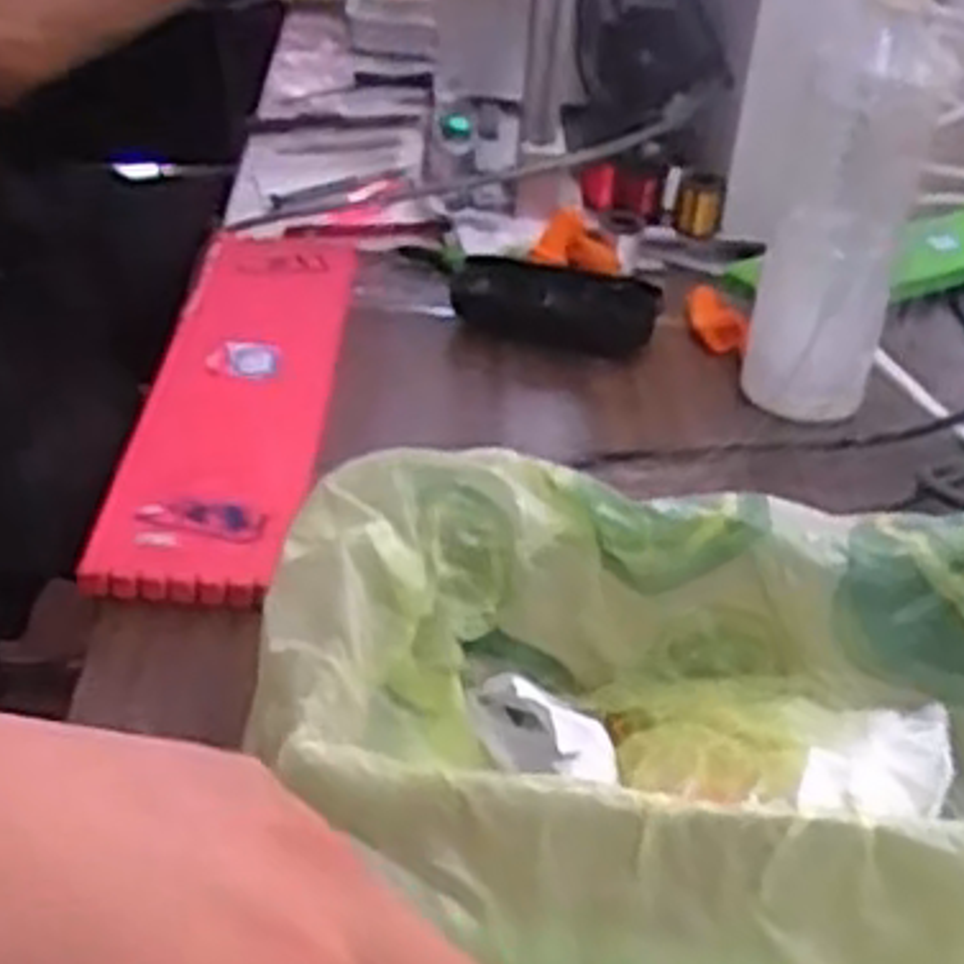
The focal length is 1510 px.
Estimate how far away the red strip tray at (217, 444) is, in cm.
72.5
